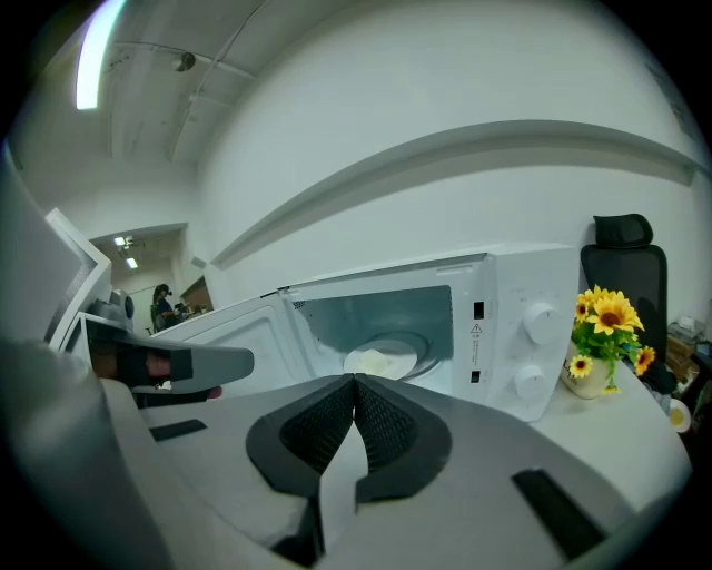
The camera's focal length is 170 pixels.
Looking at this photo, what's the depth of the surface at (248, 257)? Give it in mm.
1494 mm
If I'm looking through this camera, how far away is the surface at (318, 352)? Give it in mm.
373 mm
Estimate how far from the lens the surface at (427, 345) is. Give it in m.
0.363 m
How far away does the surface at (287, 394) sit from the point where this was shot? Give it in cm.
7.4 cm
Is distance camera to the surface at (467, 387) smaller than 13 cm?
no
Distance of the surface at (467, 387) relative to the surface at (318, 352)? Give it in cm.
30.6 cm
